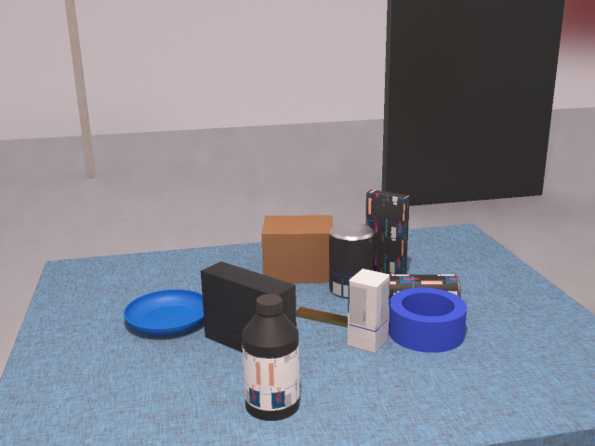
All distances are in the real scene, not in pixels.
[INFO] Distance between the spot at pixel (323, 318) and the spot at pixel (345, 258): 108 mm
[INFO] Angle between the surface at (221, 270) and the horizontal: 0 deg
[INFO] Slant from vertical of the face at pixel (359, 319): 0 deg
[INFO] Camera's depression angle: 20 deg
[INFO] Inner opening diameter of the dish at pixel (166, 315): 128 mm
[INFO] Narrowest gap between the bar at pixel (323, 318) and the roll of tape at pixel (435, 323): 54 mm
